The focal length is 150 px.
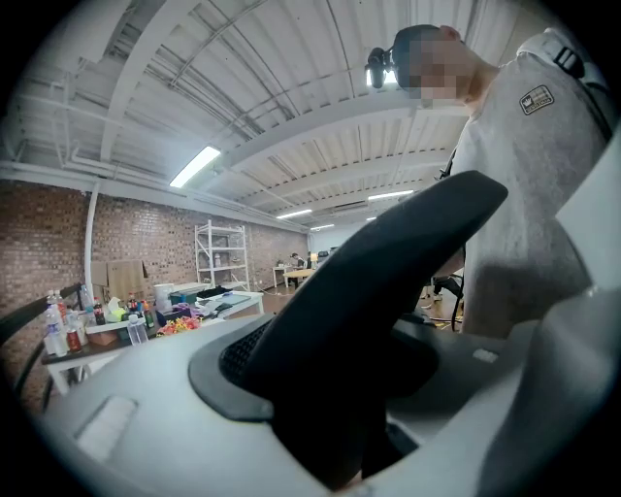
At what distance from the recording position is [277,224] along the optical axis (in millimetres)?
5273

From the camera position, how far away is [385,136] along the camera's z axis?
2.021 meters

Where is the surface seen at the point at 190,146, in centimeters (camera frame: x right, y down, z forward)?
(-187.2, -155.4, 161.0)

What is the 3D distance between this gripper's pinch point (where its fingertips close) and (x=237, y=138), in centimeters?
262.0

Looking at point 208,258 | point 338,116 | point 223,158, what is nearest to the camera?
point 338,116

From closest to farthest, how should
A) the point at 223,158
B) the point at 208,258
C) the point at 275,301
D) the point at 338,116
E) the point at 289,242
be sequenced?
the point at 338,116
the point at 223,158
the point at 208,258
the point at 275,301
the point at 289,242

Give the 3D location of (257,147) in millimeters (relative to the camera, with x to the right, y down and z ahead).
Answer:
(-792, -1455, 1832)

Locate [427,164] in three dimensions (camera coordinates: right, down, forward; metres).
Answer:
(2.459, -1.749, 2.404)

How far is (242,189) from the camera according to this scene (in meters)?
3.436

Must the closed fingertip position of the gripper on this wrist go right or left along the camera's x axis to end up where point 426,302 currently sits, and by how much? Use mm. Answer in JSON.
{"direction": "right", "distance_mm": 2040}

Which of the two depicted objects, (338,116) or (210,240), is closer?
(338,116)

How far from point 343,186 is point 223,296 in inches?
156.84

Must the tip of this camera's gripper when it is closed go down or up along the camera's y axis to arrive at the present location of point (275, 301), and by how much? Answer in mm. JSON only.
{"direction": "down", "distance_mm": 1374}

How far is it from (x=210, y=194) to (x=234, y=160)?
3.762 ft

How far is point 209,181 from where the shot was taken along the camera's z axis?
230.4 centimetres

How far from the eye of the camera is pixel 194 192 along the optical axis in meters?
2.411

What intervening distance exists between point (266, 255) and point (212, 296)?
3736 mm

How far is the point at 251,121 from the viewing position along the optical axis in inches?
60.53

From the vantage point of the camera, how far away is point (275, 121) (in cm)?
162.2

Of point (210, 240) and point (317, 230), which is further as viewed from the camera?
point (317, 230)

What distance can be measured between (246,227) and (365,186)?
3.877 m

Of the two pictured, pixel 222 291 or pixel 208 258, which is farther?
pixel 208 258

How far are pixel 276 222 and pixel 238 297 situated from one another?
4.150m

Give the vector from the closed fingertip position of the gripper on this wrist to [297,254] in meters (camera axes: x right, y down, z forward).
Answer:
(-0.551, 0.260, 5.343)

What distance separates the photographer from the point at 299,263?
5073 mm

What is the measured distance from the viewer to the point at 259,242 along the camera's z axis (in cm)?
485.2

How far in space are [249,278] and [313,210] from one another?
2940 mm
